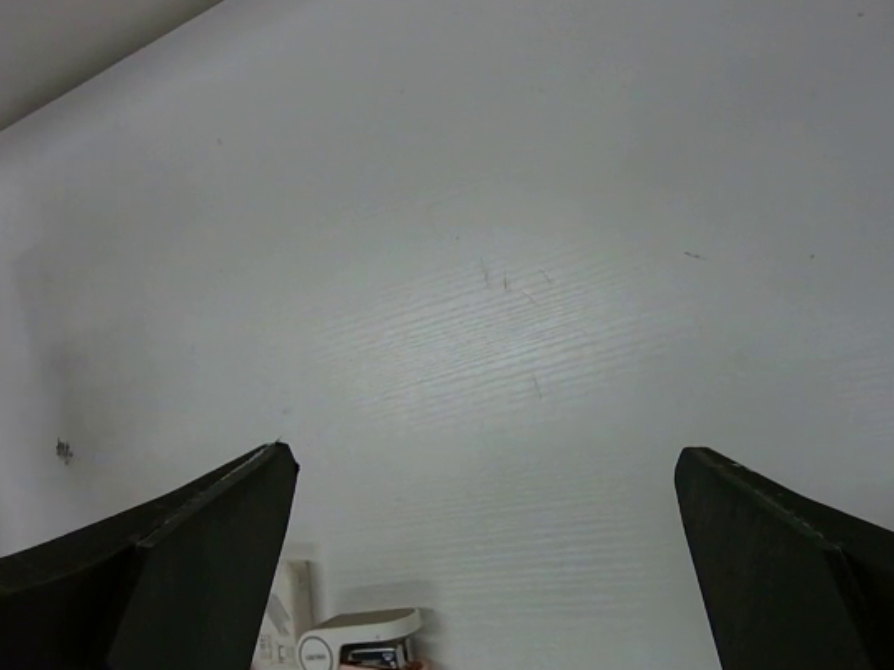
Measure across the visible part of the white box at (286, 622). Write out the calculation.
Actual size ~ 5.5 cm
Endpoints: (276, 665), (302, 562)
Size in the image = sqrt((302 - 276)**2 + (665 - 562)**2) = 106 px
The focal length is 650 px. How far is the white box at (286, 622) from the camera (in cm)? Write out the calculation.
Depth = focal length * actual size / size in the image = 650 * 5.5 / 106 = 33.7 cm
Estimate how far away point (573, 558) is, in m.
0.296
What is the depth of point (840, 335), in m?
0.256
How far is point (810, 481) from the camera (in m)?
0.258
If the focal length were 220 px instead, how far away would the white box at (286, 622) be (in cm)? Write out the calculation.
Depth = focal length * actual size / size in the image = 220 * 5.5 / 106 = 11.4 cm
